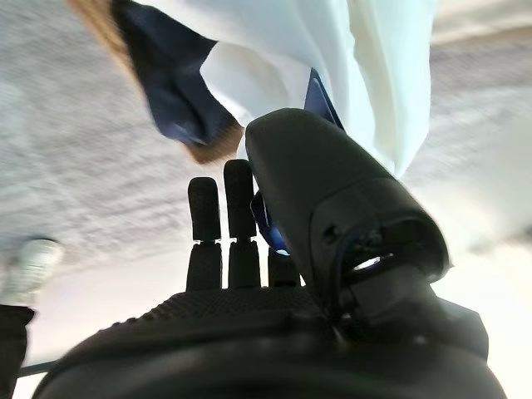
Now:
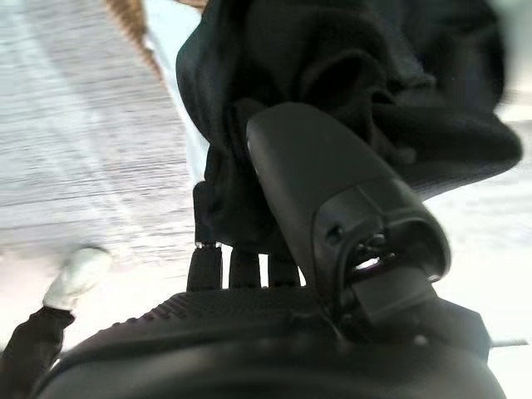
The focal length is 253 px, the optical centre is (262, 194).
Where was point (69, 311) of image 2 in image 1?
[27, 307]
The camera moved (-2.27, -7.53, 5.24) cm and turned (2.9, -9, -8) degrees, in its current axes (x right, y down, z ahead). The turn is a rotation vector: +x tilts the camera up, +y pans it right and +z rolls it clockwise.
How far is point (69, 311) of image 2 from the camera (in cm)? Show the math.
Same point in image 1: (27, 307)
Lens distortion: small
Without the rotation = (27, 307) rotated by (-2.9, 9, 8) degrees = (76, 280)
Parallax in y = 280 - 311 = -31 px
Pixels from centre = 280 - 194 = 86 px
Depth = (focal length · move down - pixels from centre · move ahead) / parallax = (253 · (-7.53) - 86 · 5.24) / (-31) = (-1905.09 - 450.64) / (-31) = -2355.73 / (-31) = 76.0 cm
